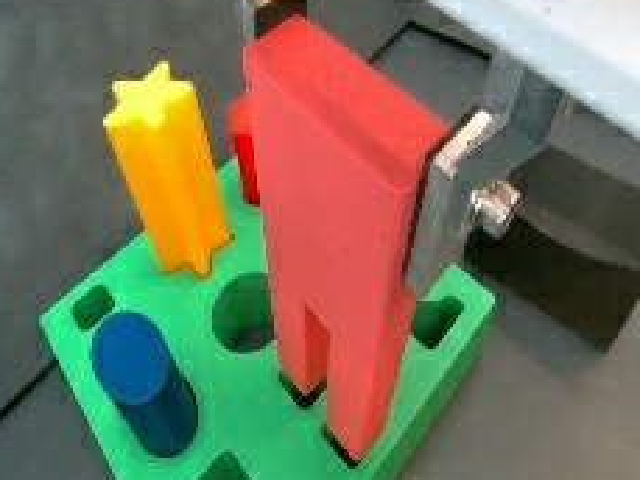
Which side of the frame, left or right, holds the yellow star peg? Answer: left
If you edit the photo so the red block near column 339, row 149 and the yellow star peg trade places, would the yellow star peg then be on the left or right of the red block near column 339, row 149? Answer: right
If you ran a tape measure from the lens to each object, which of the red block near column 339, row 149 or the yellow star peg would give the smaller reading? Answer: the red block
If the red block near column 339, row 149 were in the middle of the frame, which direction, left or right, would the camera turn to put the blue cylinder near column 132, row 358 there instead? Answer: left
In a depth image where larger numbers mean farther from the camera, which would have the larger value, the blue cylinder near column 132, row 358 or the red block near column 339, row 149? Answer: the blue cylinder
